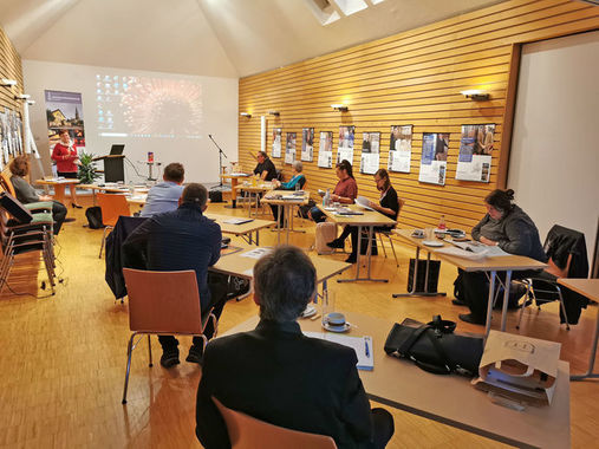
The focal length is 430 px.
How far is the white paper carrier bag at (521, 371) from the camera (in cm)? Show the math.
Edges: (480, 360), (557, 378)
Actual size ≈ 29.5 cm
Size in the image = √((557 - 480)² + (378 - 360)²) = 79 px
Depth = focal length · actual size / size in the image = 430 · 29.5 / 79 = 160.6 cm
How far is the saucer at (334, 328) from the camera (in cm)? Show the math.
Edges: (323, 328), (350, 327)
Actual size ≈ 13.2 cm
Size in the image = √((350 - 323)² + (328 - 327)²) = 27 px
Depth = focal length · actual size / size in the image = 430 · 13.2 / 27 = 210.2 cm
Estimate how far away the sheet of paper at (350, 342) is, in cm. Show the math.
Edges: (304, 334), (372, 340)
Actual size ≈ 30.2 cm
Size in the image = √((372 - 304)² + (340 - 334)²) = 68 px
Depth = focal length · actual size / size in the image = 430 · 30.2 / 68 = 191.0 cm
